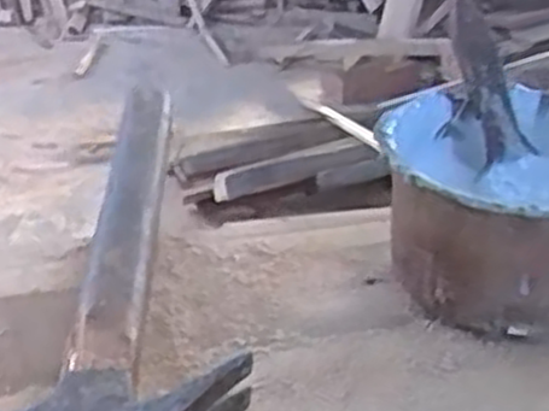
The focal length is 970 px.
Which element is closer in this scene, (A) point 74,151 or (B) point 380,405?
(B) point 380,405

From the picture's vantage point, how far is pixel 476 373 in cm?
45.1

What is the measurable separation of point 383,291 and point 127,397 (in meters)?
0.173

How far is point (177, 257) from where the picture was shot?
20.48 inches

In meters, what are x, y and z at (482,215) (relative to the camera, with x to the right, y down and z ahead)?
(0.093, 0.004, 0.433)

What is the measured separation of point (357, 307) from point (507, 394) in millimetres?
90

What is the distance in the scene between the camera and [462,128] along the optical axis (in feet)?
1.745

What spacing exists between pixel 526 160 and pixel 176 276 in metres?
0.192

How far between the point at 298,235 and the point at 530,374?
0.154m

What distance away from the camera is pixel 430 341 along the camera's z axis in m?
0.468

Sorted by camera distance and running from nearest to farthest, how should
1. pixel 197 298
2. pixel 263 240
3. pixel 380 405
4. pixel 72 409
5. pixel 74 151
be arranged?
pixel 72 409 < pixel 380 405 < pixel 197 298 < pixel 263 240 < pixel 74 151

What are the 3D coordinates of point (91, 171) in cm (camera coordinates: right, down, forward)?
(-50.3, -9.2, 265.3)

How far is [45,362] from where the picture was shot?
439mm

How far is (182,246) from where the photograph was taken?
532 millimetres

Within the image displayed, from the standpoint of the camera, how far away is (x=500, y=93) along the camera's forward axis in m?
0.523

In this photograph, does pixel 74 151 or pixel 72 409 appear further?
pixel 74 151

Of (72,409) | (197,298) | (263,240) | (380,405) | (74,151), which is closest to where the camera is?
(72,409)

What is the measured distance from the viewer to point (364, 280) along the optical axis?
516 millimetres

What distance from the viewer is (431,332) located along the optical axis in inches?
18.76

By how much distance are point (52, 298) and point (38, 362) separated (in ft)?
0.152

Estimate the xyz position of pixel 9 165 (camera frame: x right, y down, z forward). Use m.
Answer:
(-0.725, -0.108, 2.639)

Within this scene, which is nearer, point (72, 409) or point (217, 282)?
point (72, 409)

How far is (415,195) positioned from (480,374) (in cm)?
8.9
